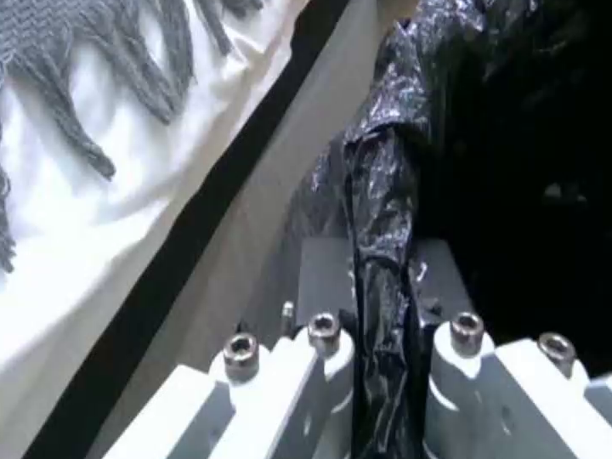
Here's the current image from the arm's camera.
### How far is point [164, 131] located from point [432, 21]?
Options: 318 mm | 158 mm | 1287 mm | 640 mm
318 mm

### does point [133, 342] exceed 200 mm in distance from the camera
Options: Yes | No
Yes

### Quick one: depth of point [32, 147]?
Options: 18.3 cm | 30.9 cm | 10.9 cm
30.9 cm

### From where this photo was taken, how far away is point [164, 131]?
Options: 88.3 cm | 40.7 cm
40.7 cm

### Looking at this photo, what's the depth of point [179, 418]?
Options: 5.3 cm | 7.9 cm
7.9 cm

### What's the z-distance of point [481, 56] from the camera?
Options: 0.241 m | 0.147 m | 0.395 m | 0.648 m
0.147 m

